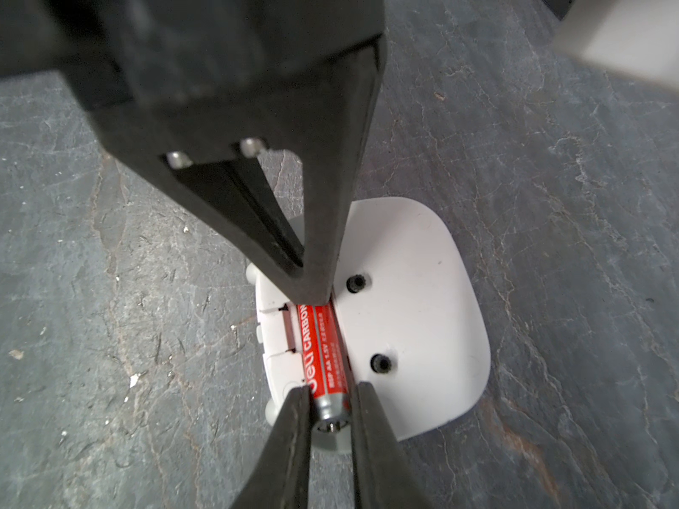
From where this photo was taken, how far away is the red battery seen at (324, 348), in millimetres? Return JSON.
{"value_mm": 111}
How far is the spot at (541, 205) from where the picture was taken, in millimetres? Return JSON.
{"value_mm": 189}
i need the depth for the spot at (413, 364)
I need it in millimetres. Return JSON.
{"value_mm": 118}
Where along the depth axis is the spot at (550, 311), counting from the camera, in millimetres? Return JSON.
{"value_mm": 168}
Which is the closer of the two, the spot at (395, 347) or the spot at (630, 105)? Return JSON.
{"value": "spot at (395, 347)"}
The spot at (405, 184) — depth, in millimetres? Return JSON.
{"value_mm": 181}
